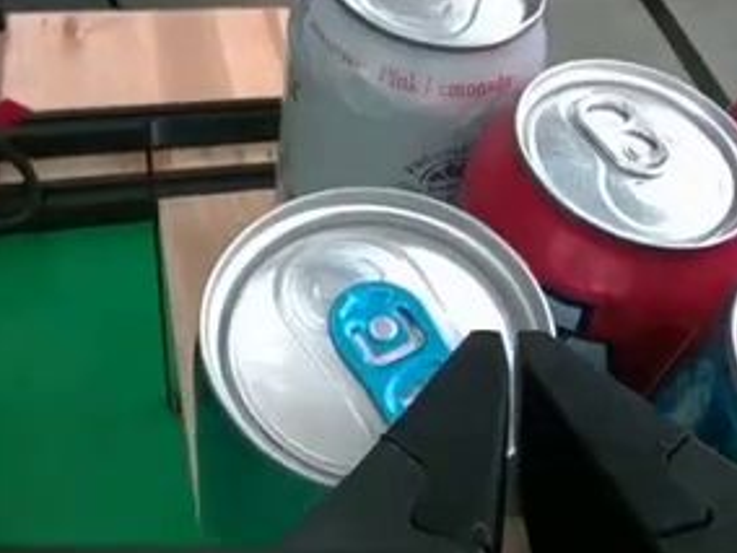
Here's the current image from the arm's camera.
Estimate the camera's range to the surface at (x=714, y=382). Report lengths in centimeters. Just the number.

12.9

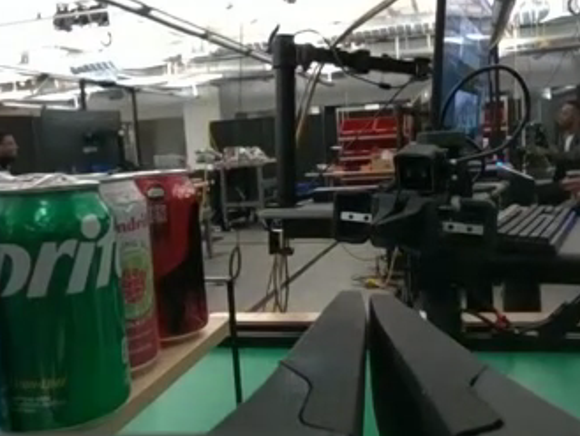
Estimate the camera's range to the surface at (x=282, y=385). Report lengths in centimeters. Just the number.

6.8

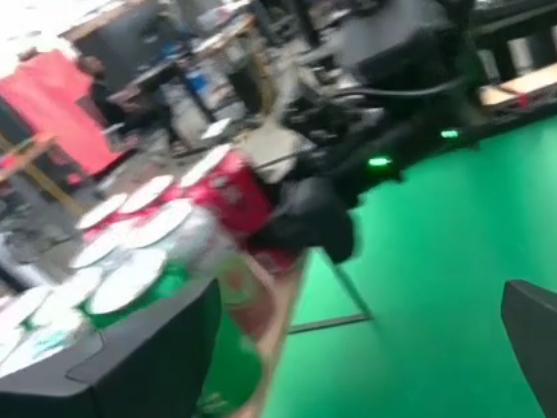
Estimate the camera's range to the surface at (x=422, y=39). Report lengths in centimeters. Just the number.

26.9

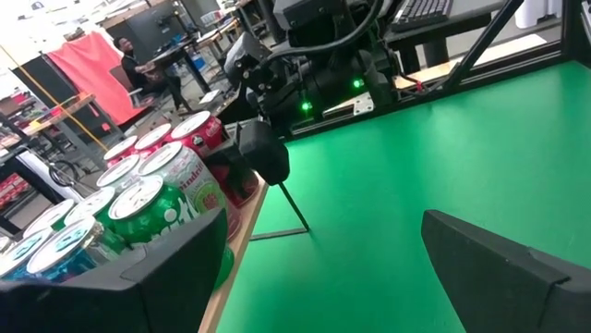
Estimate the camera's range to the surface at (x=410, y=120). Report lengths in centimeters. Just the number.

65.8

